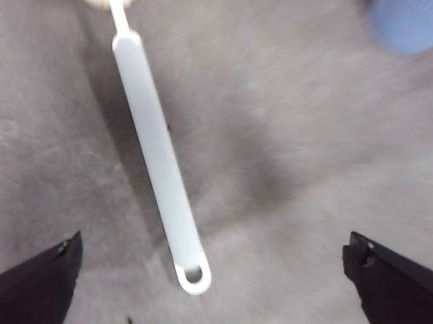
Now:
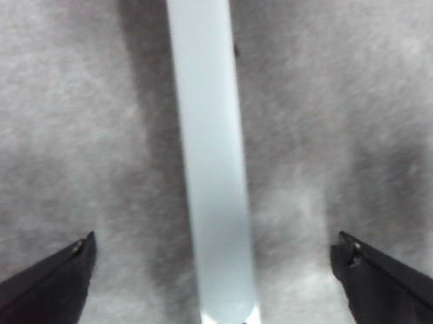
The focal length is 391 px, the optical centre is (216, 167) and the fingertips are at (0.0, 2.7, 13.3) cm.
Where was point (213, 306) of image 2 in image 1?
[181, 259]
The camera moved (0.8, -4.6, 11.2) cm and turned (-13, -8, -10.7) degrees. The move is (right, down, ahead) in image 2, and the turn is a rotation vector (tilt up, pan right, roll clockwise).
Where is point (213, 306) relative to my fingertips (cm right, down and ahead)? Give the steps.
Same point in image 1: (181, 259)
Lens distortion: small
Corrected for the turn = (181, 259) rotated by (13, 8, 10.7) degrees = (228, 166)
Shift in y = 166 - 306 = -140 px
Pixels from centre = 166 - 167 = -1 px
Depth = (focal length × move down - pixels from centre × move ahead) / shift = (391 × (-4.6) - (-1) × 11.2) / (-140) = (-1798.6 - (-11.2)) / (-140) = -1787.4 / (-140) = 12.8 cm
Right of the camera = (x - centre x) × depth / focal length = (213 - 216) × 12.8 / 391 = -0.1 cm
Down from the camera = (y - centre y) × depth / focal length = (306 - 167) × 12.8 / 391 = 4.6 cm
From the fingertips = (right, down, depth) - fingertips = (-0.1, 4.6, 12.8) - (0.0, 2.7, 13.3) = (-0.1, 1.9, -0.5) cm
If I closed now, would that point be between the fingertips? maybe
